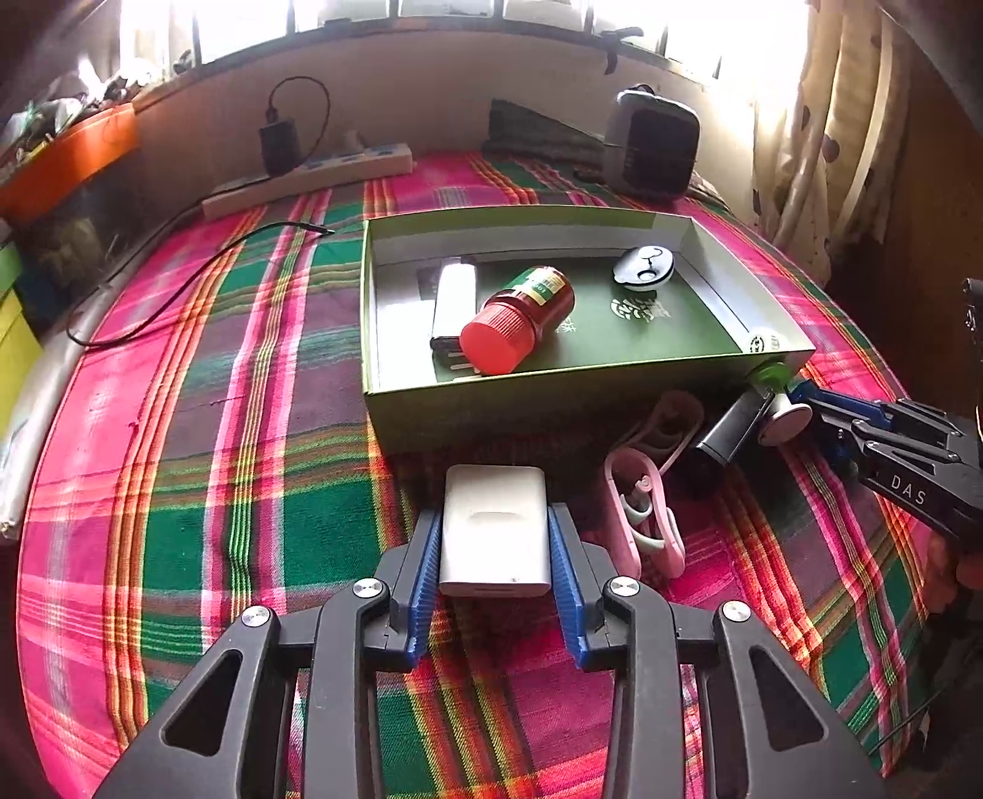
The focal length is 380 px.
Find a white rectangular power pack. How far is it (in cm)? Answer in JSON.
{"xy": [496, 539], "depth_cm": 10.6}
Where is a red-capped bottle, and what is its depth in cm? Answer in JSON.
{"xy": [534, 303], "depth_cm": 15.5}
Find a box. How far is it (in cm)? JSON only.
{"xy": [711, 326], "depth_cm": 21.0}
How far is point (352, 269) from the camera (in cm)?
22.3
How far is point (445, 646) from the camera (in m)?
0.102
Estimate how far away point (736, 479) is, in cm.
14.6
